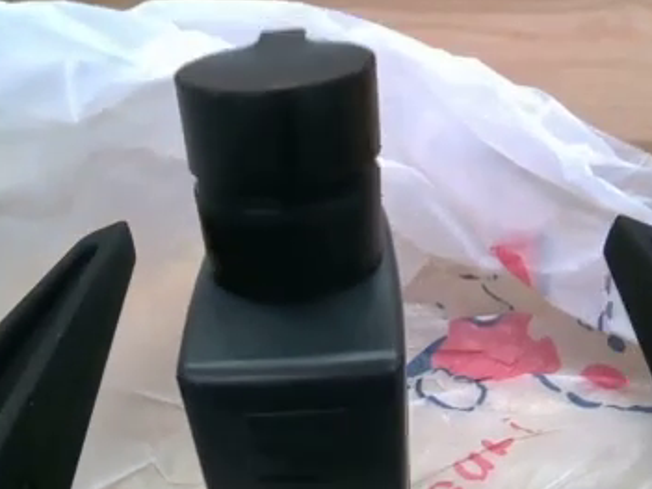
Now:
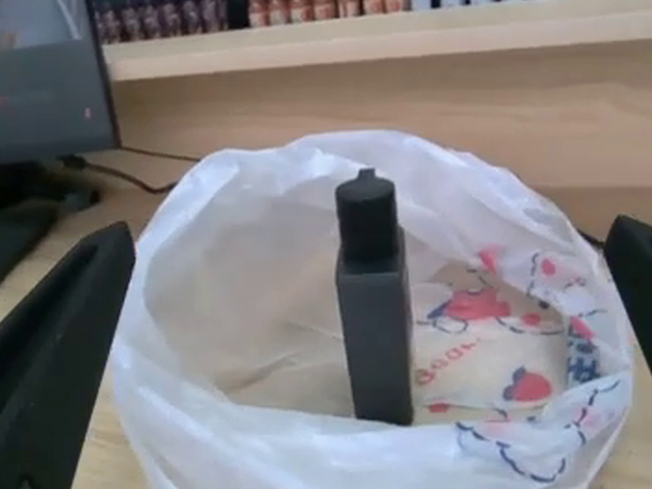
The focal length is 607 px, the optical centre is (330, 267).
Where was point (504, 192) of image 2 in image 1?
[549, 132]
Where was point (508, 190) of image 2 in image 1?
[555, 129]
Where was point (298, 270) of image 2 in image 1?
[148, 286]
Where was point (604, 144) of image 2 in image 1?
[639, 75]
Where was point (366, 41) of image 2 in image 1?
out of view
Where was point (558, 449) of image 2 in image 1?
out of view
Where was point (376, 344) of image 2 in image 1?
out of view
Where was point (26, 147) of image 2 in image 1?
out of view
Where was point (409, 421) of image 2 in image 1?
out of view
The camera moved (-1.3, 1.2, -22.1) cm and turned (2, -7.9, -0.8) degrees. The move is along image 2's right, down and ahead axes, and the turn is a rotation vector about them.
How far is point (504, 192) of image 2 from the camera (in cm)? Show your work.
Same point in image 1: (549, 132)
Lens distortion: small
With the camera's turn undone = (549, 132) rotated by (-2, 7.9, 0.8) degrees = (649, 150)
Parallax in x = 649 - 504 = 145 px
Pixels from centre = 649 - 330 = 319 px
Depth = (focal length × move right - pixels from centre × move ahead) / parallax = (607 × (-1.3) - 319 × (-22.1)) / 145 = (-789.1 - (-7049.9)) / 145 = 6260.8 / 145 = 43.2 cm
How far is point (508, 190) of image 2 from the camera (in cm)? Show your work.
Same point in image 1: (555, 129)
Lens distortion: small
With the camera's turn undone = (555, 129) rotated by (-2, 7.9, 0.8) degrees = (656, 147)
Parallax in x = 656 - 508 = 148 px
Pixels from centre = 656 - 330 = 326 px
Depth = (focal length × move right - pixels from centre × move ahead) / parallax = (607 × (-1.3) - 326 × (-22.1)) / 148 = (-789.1 - (-7204.6)) / 148 = 6415.5 / 148 = 43.3 cm
